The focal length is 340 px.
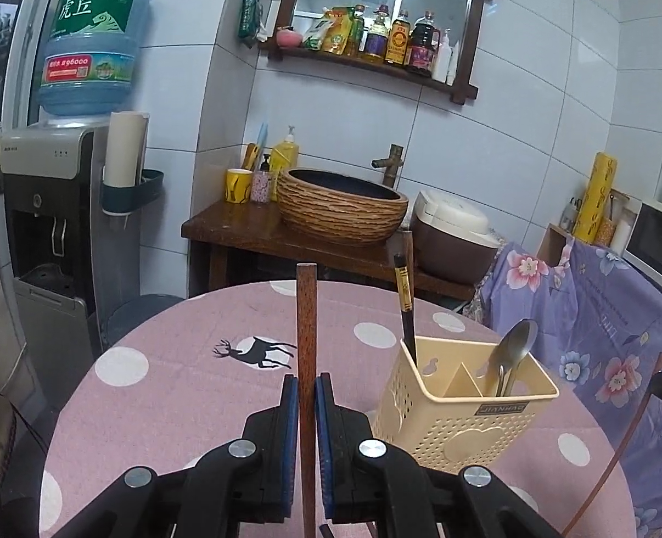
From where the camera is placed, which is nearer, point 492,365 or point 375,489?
point 375,489

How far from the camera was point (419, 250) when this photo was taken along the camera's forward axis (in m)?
0.842

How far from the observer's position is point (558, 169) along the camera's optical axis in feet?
3.690

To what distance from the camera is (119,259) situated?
0.793 meters

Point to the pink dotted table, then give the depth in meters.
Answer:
(175, 402), 0.315 meters

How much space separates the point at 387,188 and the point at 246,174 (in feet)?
1.505

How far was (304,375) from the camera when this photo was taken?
11.1 centimetres

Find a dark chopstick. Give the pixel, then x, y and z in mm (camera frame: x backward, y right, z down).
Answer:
[405, 303], at (-236, 54, 24)

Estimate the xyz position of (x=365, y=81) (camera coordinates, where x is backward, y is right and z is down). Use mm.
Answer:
(-1060, 130, -666)

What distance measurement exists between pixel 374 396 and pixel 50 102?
0.904 m

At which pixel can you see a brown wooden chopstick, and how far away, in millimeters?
[305,336], 108 millimeters

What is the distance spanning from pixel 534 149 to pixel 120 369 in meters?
1.449

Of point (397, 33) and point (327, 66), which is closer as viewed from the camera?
point (397, 33)

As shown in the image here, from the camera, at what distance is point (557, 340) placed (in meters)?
0.815

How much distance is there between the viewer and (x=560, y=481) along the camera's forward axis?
29.8 cm

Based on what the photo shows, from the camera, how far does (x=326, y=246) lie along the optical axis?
0.854 metres

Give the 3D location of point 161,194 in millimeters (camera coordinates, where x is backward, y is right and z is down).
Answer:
(-838, -467, -218)

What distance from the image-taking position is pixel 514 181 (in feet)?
3.832

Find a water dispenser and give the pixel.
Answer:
(54, 237)

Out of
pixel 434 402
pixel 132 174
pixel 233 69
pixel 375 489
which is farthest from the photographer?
pixel 233 69

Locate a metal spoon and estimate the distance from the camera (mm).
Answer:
[512,347], 260 mm

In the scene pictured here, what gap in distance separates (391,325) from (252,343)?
246 mm

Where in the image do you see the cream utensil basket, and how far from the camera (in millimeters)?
[460, 413], 206 millimeters
